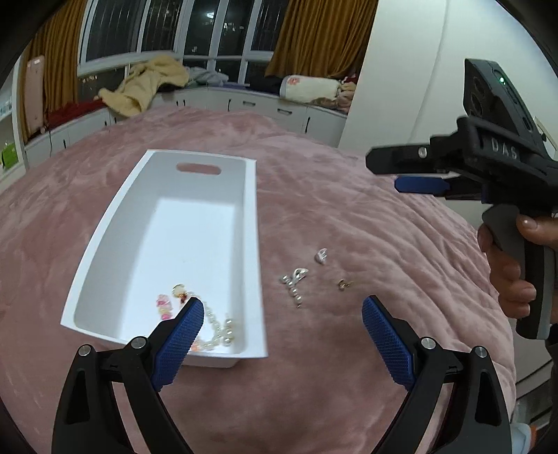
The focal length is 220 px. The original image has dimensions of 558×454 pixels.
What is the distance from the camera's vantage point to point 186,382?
180 millimetres

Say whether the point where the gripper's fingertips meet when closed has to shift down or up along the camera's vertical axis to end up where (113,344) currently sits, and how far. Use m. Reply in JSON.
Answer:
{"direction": "down", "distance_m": 0.052}

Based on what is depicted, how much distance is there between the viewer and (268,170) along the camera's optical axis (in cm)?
50.1

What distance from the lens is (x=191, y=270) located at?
281 mm

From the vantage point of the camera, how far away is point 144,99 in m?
1.092

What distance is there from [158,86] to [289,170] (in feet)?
5.373

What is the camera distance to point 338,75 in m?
1.379

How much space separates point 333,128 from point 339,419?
1.660m

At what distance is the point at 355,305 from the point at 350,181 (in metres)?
0.382

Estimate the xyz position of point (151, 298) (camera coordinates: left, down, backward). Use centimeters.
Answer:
(16.9, 7.4, -23.6)

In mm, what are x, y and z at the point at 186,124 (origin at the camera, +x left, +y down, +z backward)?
(302, -373, -561)

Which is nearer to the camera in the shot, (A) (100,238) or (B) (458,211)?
(A) (100,238)

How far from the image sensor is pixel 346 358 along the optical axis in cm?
22.8

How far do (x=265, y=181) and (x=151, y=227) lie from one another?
0.873ft

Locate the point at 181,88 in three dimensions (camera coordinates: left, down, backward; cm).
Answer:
(90.7, -138.5, -142.2)

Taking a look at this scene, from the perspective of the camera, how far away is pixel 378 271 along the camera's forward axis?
340 mm

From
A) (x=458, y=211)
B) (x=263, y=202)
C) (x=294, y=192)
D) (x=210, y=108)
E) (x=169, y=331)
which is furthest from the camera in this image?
(x=210, y=108)

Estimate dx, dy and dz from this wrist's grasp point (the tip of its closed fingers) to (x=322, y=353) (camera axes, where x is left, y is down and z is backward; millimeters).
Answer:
(-51, 102, -101)

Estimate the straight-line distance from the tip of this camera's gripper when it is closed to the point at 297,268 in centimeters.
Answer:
19.5

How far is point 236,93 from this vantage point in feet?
5.153

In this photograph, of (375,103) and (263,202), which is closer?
(263,202)

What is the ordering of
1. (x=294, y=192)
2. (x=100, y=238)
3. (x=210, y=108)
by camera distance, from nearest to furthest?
1. (x=100, y=238)
2. (x=294, y=192)
3. (x=210, y=108)

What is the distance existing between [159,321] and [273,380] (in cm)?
15.4

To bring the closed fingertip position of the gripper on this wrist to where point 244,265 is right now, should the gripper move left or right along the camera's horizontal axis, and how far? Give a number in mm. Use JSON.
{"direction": "left", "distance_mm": 34}

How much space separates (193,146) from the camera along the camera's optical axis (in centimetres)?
48.3

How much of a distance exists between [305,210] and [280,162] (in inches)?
7.86

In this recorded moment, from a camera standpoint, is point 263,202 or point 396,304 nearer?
point 396,304
